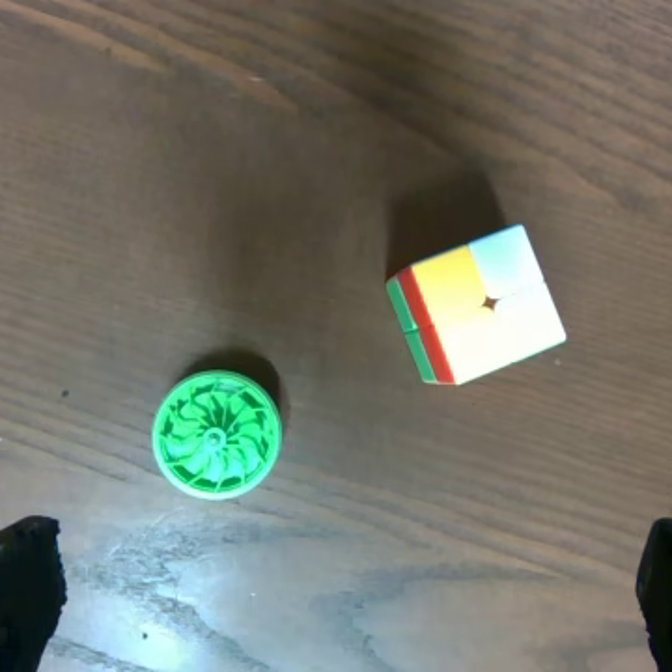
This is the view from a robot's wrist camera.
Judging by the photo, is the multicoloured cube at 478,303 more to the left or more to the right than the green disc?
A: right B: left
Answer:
A
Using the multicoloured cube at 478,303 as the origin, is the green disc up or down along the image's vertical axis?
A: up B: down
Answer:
B
